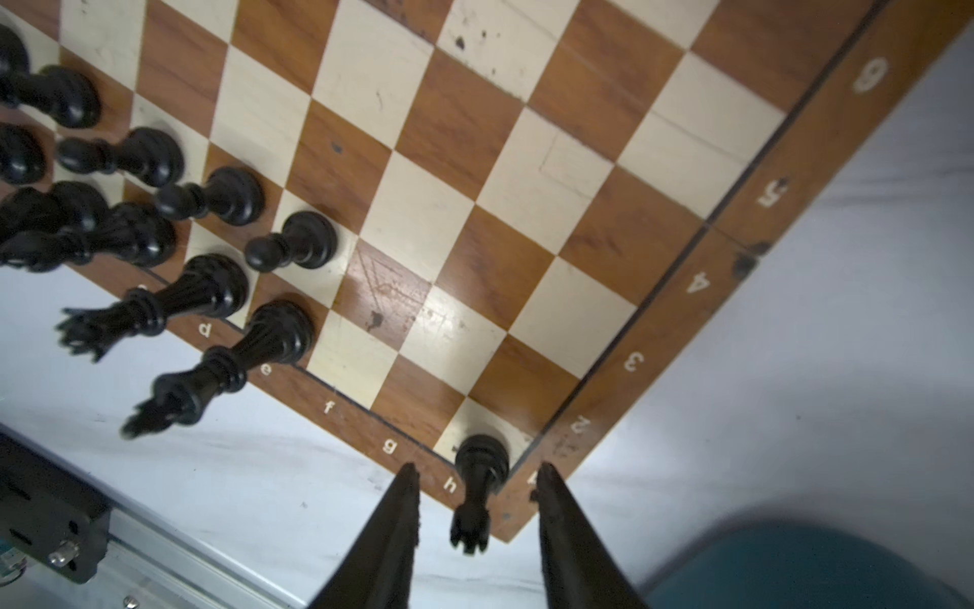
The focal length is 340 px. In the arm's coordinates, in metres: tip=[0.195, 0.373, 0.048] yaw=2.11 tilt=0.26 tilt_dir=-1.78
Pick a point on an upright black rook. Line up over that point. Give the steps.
Upright black rook: pixel (477, 490)
Spot straight below the gripper: (479, 445)
Offset right in the image ≈ 0.001 m
Offset up in the image ≈ -0.005 m
Image right, in the arm's axes = (cos(yaw), sin(yaw)) = (cos(2.11), sin(2.11)) = (-0.513, 0.858)
Image up, in the arm's axes = (-sin(yaw), cos(yaw)) = (-0.858, -0.513)
Move = offset right × image right + offset up × image up = 0.001 × (-0.513, 0.858) + (-0.005) × (-0.858, -0.513) = (0.004, 0.003) m
Goal = tip + move = (0.195, 0.373) + (0.004, 0.003) = (0.199, 0.376) m
Length of the move = √(0.004² + 0.003²) = 0.005 m
Lined up already (within 0.02 m)? 0.005 < 0.02, so yes
